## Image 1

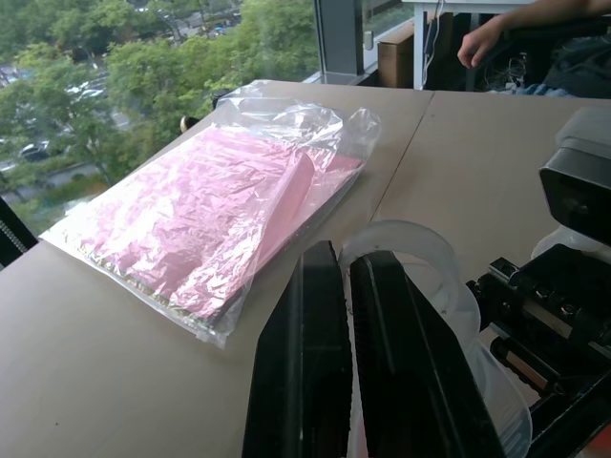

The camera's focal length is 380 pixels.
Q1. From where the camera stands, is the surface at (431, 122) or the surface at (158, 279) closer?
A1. surface at (158, 279)

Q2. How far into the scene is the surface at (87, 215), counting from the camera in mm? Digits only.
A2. 493

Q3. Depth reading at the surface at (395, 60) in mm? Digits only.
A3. 1003

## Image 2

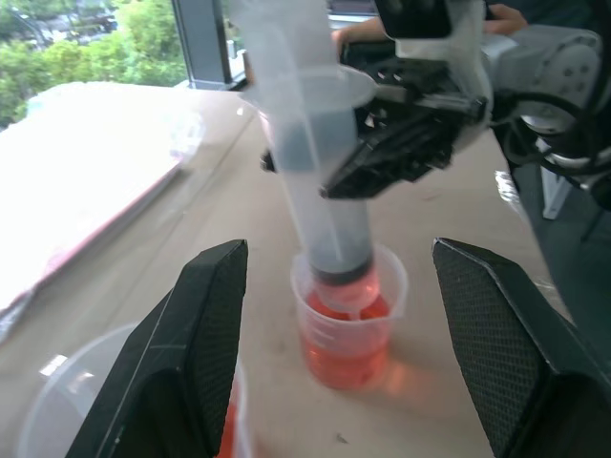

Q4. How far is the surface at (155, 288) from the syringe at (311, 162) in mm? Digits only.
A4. 244

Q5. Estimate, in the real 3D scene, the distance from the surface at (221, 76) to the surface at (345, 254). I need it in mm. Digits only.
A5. 938

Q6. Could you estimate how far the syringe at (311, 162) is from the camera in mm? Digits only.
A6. 176

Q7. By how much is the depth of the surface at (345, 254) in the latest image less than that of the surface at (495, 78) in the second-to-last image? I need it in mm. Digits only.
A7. 681

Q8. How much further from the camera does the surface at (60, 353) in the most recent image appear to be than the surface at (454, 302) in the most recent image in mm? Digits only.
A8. 213

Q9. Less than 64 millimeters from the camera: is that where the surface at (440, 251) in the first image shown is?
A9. no

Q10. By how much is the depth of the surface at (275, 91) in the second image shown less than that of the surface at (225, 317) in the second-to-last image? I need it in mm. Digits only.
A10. 186

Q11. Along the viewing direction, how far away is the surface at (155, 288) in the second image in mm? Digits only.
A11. 353

